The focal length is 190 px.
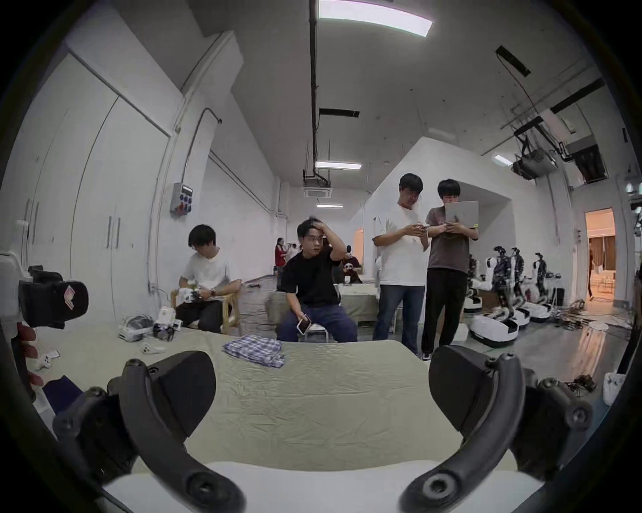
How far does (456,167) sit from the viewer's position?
2.52m

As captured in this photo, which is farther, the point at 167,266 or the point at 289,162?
the point at 289,162

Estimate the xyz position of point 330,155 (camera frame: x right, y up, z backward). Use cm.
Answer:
(41.3, 437.1, -747.0)

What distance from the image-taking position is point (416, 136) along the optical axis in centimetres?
535.7

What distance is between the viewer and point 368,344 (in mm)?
1025

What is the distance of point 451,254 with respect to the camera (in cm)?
138.2

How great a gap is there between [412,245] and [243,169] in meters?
6.04

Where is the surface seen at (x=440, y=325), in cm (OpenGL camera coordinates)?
(163.4, -93.8, -215.6)

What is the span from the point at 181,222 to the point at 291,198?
7.42 meters

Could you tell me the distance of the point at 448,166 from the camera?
2516 millimetres

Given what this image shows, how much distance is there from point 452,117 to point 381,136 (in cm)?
271.4

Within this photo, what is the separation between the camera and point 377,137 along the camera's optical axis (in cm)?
591.4

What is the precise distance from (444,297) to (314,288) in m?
1.17

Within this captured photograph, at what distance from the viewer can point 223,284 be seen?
147.6 cm

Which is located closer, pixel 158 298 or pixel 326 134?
pixel 158 298

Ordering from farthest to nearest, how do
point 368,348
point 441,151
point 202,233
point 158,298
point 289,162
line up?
point 289,162
point 441,151
point 158,298
point 202,233
point 368,348

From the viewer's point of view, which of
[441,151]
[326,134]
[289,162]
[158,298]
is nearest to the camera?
[158,298]

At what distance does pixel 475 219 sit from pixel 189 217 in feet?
10.77

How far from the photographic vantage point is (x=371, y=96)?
3.91 meters

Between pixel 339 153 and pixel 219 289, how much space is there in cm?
761.8

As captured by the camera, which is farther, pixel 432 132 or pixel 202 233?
pixel 432 132

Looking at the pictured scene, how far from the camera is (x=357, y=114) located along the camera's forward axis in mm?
4796

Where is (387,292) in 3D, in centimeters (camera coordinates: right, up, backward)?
(52.6, -27.9, -144.3)
